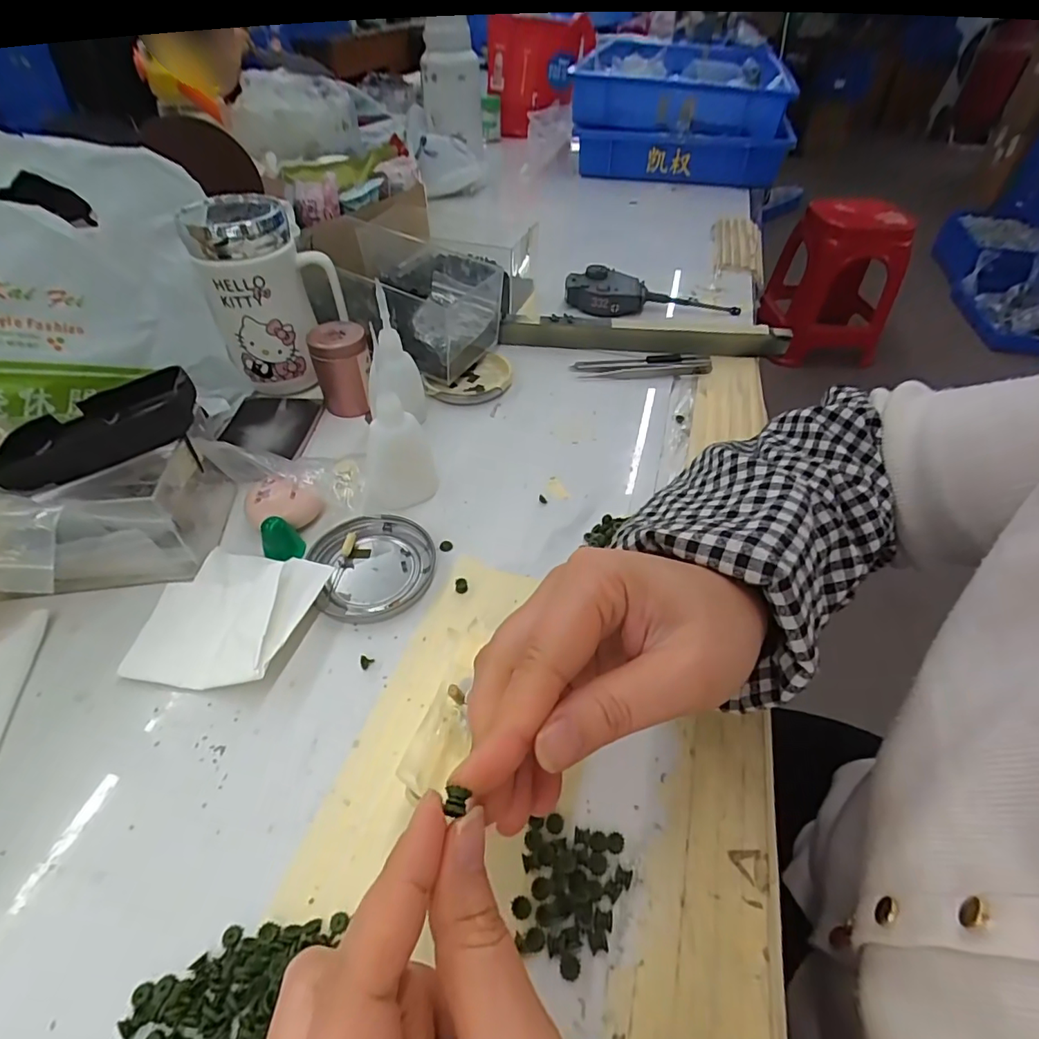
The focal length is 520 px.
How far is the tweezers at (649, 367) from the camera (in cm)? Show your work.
Edges: (570, 367), (711, 364)
Physical span parallel to the image plane: about 13.3 cm
Span in pixels = sqrt((711 - 570)^2 + (367 - 364)^2) = 141 px
Distance from the camera = focal length * physical span / span in pixels = 520 * 13.3 / 141 = 49.0 cm
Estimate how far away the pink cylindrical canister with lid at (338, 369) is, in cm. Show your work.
Edges: (335, 321), (344, 418)
Physical span parallel to the image plane: about 8.0 cm
Span in pixels = sqrt((344 - 335)^2 + (418 - 321)^2) = 97 px
Distance from the camera = focal length * physical span / span in pixels = 520 * 8.0 / 97 = 42.9 cm
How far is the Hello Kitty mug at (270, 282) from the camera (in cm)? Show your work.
Edges: (227, 194), (307, 390)
Physical span parallel to the image plane: about 17.4 cm
Span in pixels = sqrt((307 - 227)^2 + (390 - 194)^2) = 212 px
Distance from the camera = focal length * physical span / span in pixels = 520 * 17.4 / 212 = 42.7 cm
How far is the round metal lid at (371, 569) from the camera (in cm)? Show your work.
Edges: (305, 557), (436, 557)
Physical span parallel to the image plane: about 8.2 cm
Span in pixels = 436 - 305 = 131 px
Distance from the camera = focal length * physical span / span in pixels = 520 * 8.2 / 131 = 32.5 cm
